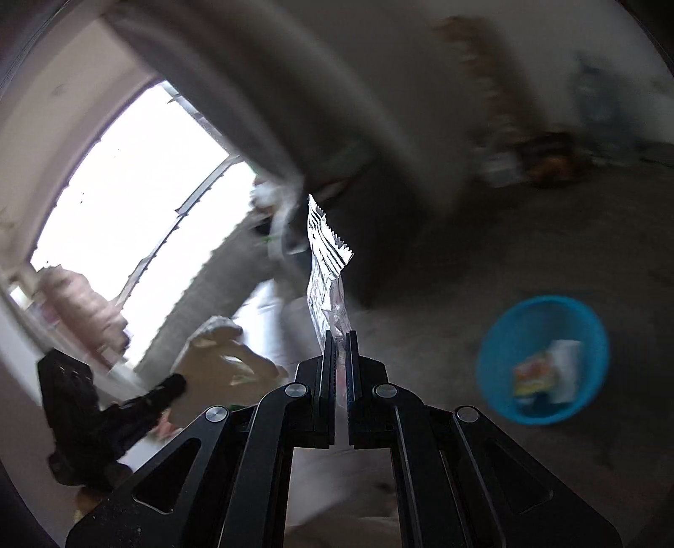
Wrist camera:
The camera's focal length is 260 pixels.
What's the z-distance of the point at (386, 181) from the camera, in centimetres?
107.5 centimetres
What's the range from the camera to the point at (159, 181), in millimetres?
1738 millimetres
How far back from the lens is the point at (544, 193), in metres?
0.829 metres
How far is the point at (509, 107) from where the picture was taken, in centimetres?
81.6 centimetres
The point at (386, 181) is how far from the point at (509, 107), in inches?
28.6 inches
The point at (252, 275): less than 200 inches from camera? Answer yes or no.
Yes
